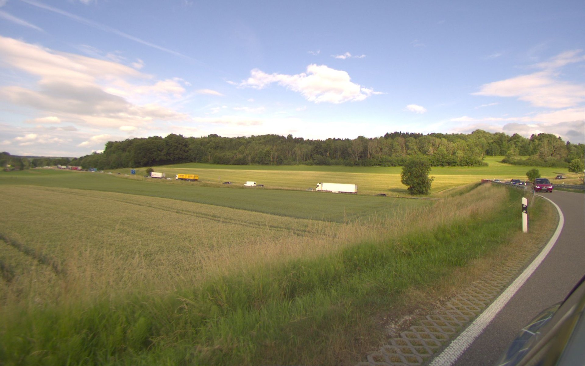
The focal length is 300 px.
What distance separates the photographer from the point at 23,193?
5579 cm

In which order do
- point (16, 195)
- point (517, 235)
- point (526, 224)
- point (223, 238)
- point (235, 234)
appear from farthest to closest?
point (16, 195), point (235, 234), point (223, 238), point (526, 224), point (517, 235)

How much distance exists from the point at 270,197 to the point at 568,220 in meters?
66.9

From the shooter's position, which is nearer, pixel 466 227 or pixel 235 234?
pixel 466 227

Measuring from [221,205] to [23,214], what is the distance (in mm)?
26683

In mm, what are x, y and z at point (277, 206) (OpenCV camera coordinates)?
(-1951, 4434, 52088)

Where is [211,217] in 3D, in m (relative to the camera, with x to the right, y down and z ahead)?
(-9.66, 4.58, 37.95)

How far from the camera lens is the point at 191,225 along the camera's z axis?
3227 cm

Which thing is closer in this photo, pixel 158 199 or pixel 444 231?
pixel 444 231

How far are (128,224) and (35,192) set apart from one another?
4600 centimetres

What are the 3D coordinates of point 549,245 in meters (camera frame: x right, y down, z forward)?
(6.23, 1.52, 7.21)

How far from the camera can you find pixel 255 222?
36.3m

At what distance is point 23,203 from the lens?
40.8m

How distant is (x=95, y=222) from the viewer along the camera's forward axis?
3025cm

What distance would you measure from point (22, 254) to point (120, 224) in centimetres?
1275

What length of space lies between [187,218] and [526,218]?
3338cm

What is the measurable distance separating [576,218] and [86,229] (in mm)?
32618

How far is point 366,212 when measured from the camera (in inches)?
1970

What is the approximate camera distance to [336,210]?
51780mm

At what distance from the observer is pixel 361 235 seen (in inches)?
1207

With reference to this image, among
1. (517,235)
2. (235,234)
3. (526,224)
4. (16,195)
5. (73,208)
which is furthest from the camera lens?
(16,195)

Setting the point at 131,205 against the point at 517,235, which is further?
the point at 131,205

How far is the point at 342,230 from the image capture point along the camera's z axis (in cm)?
3273
